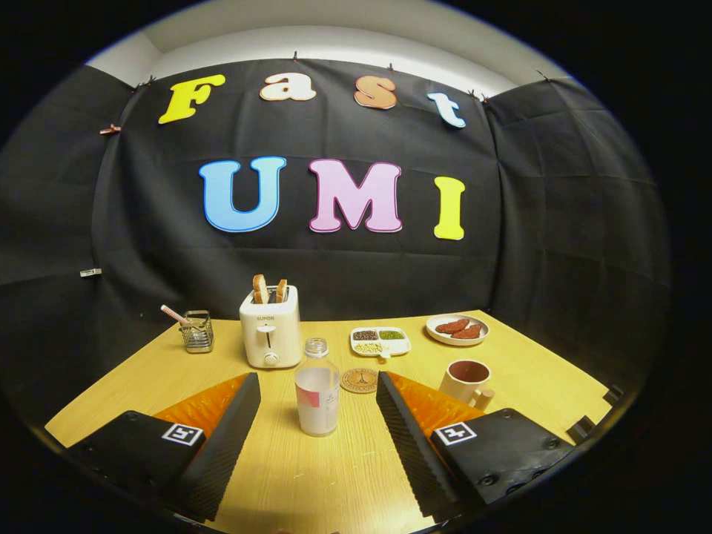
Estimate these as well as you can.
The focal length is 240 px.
- Determine the additional camera distance of the round coaster at [360, 380] over the bottle at [317, 389]. Reply in plain English.
- Subtracting the depth of the bottle at [317, 389] from that of the round coaster at [360, 380] gives 193 mm.
- How do the table at [510, 371] and pixel [529, 295] compare, which is closer to the camera? Reply in plain English.
- Checking the table at [510, 371] against pixel [529, 295], the one with less depth is the table at [510, 371].
- Tell me which of the pale toaster at [268, 328] and pixel [202, 180] sits nearer to the lens. Reply in plain English.
- In the comparison between the pale toaster at [268, 328] and pixel [202, 180], the closer to the camera is the pale toaster at [268, 328].
- the depth at pixel [477, 169]? Reply in plain English.
- The image puts pixel [477, 169] at a depth of 1031 mm.
- Between the bottle at [317, 389] and the round coaster at [360, 380], what's the distance? Reply in plain English.
- Measured in 3D, the distance from the bottle at [317, 389] to the round coaster at [360, 380] is 222 mm.
- Can you tell how far pixel [432, 445] is from the camera? Reply in plain English.
- Pixel [432, 445] is at a depth of 64 mm.
- depth from camera for pixel [189, 324]
Reply in plain English.
- The depth of pixel [189, 324] is 466 mm.
- Looking at this photo, what's the depth of pixel [191, 141]? Reply in plain English.
- From the lens, pixel [191, 141] is about 644 mm away.
